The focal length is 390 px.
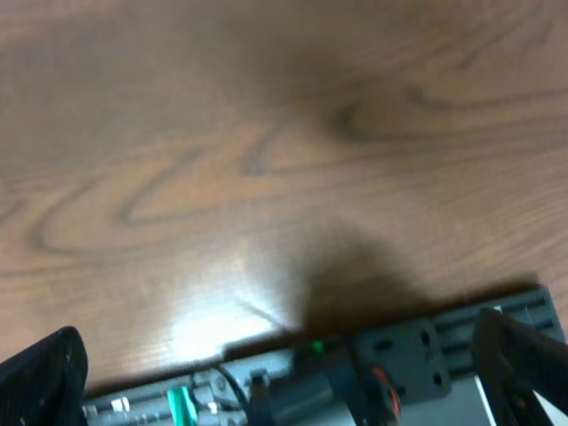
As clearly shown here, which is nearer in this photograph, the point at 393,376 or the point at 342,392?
the point at 342,392

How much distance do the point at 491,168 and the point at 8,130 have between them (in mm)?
487

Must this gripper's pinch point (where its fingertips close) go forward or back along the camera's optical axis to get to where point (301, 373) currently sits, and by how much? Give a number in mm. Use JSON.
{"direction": "forward", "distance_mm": 135}

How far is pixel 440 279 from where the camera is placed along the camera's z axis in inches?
13.94

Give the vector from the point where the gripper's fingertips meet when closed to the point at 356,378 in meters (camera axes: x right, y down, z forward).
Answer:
(0.044, 0.056, 0.116)

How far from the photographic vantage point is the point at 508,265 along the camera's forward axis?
0.351 m

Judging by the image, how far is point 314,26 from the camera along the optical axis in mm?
379

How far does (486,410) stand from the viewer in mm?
330

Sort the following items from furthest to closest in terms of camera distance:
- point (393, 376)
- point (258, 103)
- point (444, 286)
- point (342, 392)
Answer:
point (258, 103) → point (444, 286) → point (393, 376) → point (342, 392)

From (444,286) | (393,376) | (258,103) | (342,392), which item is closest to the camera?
(342,392)

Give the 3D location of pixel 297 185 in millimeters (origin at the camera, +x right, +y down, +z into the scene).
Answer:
(13, -27, 369)

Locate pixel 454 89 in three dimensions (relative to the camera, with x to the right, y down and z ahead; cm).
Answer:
(16.0, -11.6, 36.6)

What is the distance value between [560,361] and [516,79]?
0.369m

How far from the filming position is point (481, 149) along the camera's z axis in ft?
1.181

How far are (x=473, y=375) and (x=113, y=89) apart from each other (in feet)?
1.428

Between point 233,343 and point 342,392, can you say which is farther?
point 233,343

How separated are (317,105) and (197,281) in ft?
0.676

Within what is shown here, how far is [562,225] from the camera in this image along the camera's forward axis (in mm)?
350

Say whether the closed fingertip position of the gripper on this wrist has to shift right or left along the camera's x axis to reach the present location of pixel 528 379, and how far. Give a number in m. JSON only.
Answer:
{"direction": "right", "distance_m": 0.053}

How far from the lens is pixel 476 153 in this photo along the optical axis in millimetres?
360

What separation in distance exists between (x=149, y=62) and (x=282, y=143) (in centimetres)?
16.4

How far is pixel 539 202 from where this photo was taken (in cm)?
35.3

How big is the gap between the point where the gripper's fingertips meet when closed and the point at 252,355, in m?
0.285

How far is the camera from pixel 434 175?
361 mm

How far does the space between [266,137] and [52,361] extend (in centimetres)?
31.4

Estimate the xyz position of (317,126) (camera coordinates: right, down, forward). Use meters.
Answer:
(0.032, -0.084, 0.372)
